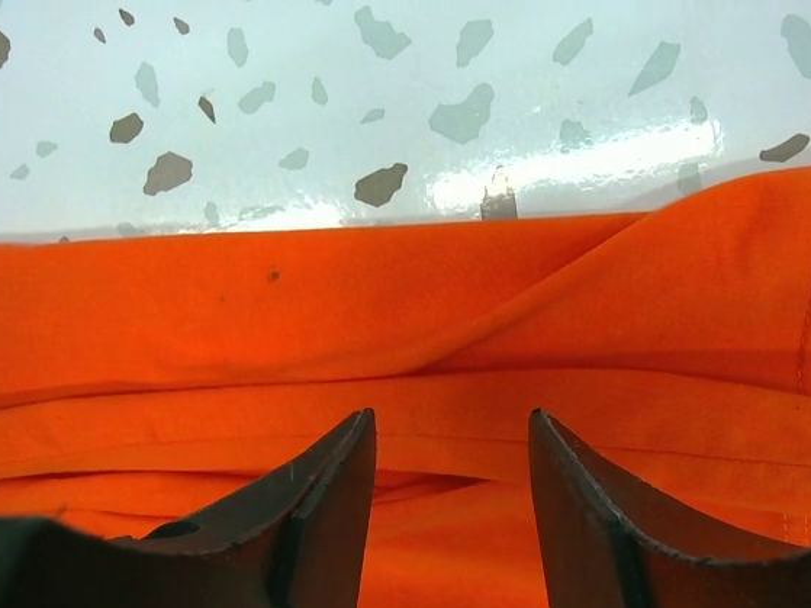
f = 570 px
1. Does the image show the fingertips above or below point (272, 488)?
In the image, the fingertips are above point (272, 488).
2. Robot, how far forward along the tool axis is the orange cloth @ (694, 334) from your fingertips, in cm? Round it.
The forward distance from the fingertips along the approach axis to the orange cloth @ (694, 334) is 4 cm.
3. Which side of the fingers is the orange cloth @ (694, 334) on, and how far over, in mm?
The lateral shift required before the jaws line up with the orange cloth @ (694, 334) is 75 mm to the right.
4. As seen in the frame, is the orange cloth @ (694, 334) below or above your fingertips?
The orange cloth @ (694, 334) appears above the fingertips in the frame.
